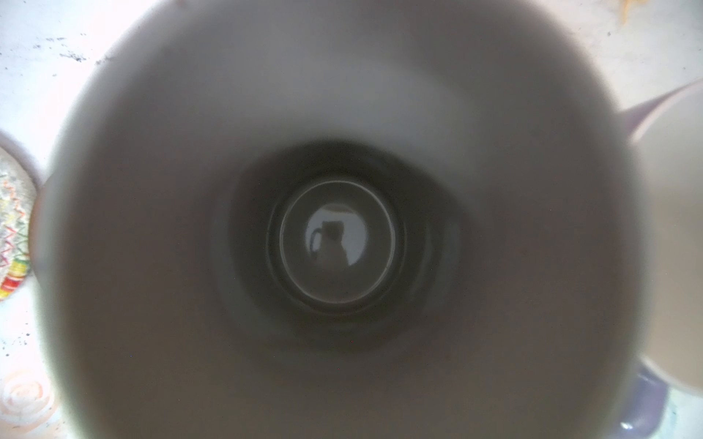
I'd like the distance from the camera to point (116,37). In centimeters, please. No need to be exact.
15 centimeters.
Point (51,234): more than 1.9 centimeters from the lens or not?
Yes.
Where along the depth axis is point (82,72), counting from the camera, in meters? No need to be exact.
0.15 meters.
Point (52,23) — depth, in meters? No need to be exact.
0.15 meters.
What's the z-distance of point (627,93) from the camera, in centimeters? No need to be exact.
17 centimeters.
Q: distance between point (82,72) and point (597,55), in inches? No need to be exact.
13 inches.
